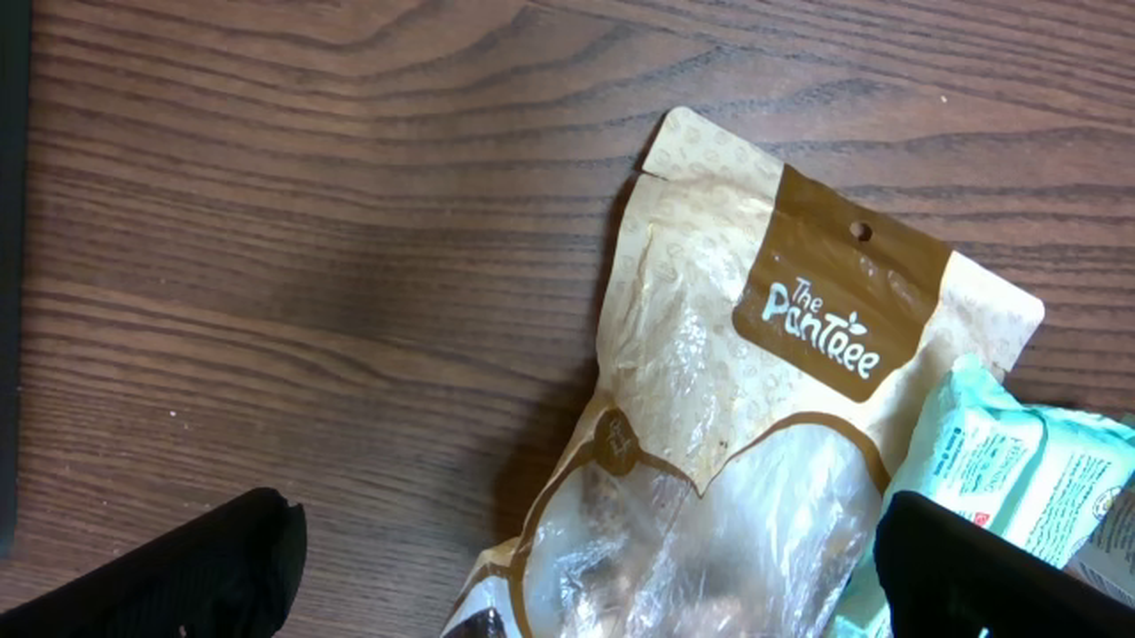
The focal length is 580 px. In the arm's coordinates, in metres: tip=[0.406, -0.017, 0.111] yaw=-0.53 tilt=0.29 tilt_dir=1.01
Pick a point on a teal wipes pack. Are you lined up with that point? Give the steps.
Teal wipes pack: at (1025, 466)
Spot straight below the gripper: (564, 360)
Offset right in the image ≈ 0.147 m
Offset up in the image ≈ -0.025 m
Image right, in the arm's axes = (cos(yaw), sin(yaw)) = (cos(-0.53), sin(-0.53)) = (0.863, -0.506)
Image up, in the arm's axes = (-sin(yaw), cos(yaw)) = (0.506, 0.863)
Move = offset right × image right + offset up × image up = 0.147 × (0.863, -0.506) + (-0.025) × (0.506, 0.863) = (0.114, -0.096) m
Target = tip + move = (0.406, -0.017) + (0.114, -0.096) = (0.520, -0.113) m
Distance to move = √(0.114² + (-0.096)²) = 0.149 m
Lined up (within 0.02 m)? 0.149 ≥ 0.02, so no
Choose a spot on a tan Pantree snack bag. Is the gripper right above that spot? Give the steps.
Tan Pantree snack bag: at (793, 312)
Spot straight below the gripper: (564, 360)
Offset right in the image ≈ 0.072 m
Offset up in the image ≈ 0.022 m
Image right, in the arm's axes = (cos(yaw), sin(yaw)) = (cos(-0.53), sin(-0.53)) = (0.863, -0.506)
Image up, in the arm's axes = (-sin(yaw), cos(yaw)) = (0.506, 0.863)
Move = offset right × image right + offset up × image up = 0.072 × (0.863, -0.506) + 0.022 × (0.506, 0.863) = (0.073, -0.017) m
Target = tip + move = (0.406, -0.017) + (0.073, -0.017) = (0.479, -0.034) m
Distance to move = √(0.073² + (-0.017)²) = 0.075 m
Lined up (within 0.02 m)? 0.075 ≥ 0.02, so no
